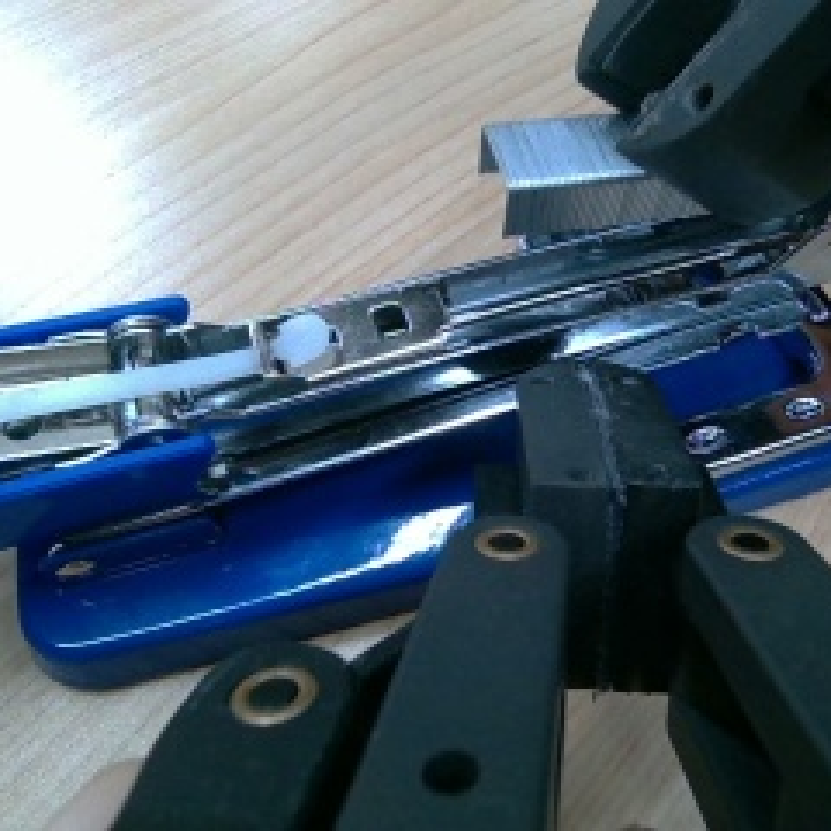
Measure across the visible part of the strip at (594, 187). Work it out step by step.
True size: about 1.5 cm
Opposite edges: (588, 114), (599, 231)
Size in pixels = sqrt((599 - 588)^2 + (231 - 114)^2) = 118 px
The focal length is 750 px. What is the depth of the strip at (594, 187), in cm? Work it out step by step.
Distance = focal length * true size / size in pixels = 750 * 1.5 / 118 = 9.5 cm
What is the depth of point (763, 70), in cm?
7.3
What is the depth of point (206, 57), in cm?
18.5
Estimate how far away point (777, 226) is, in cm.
11.1
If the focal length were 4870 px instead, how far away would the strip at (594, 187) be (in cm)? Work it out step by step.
Distance = focal length * true size / size in pixels = 4870 * 1.5 / 118 = 61.9 cm
